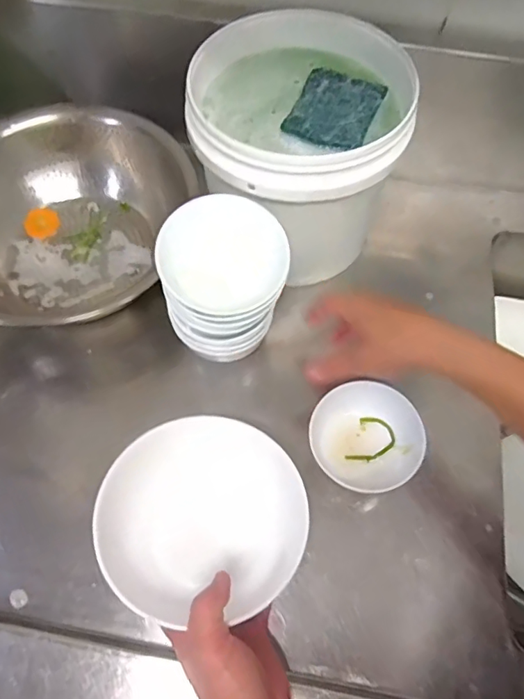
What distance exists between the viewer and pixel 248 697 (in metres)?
0.354

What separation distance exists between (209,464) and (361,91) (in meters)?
0.388

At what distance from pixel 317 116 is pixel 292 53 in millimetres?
112

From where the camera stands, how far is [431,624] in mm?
458

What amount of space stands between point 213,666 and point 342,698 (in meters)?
0.128

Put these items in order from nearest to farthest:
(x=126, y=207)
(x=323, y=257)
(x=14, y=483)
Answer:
(x=14, y=483) < (x=323, y=257) < (x=126, y=207)

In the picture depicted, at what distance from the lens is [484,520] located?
495 millimetres

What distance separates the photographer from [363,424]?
1.761ft

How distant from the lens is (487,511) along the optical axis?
1.635 feet

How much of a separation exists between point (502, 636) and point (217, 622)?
26.5cm

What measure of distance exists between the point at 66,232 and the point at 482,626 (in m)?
0.619

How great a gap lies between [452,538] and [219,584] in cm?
23.8

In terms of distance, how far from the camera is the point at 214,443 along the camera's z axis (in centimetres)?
47.1

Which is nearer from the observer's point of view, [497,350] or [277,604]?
[497,350]

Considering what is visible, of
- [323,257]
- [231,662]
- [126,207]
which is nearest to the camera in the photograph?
[231,662]

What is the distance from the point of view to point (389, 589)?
1.554 feet

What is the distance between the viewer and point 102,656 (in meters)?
0.422

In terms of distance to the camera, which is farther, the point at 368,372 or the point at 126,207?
the point at 126,207

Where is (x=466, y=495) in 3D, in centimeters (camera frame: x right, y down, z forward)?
(20.1, 14.3, 50.4)

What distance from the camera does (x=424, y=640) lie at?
45.3 cm

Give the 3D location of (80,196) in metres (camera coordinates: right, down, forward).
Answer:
(-0.231, -0.195, 0.654)

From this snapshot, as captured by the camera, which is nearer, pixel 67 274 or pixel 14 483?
pixel 14 483

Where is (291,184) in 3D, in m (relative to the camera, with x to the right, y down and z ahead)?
(0.026, -0.144, 0.446)
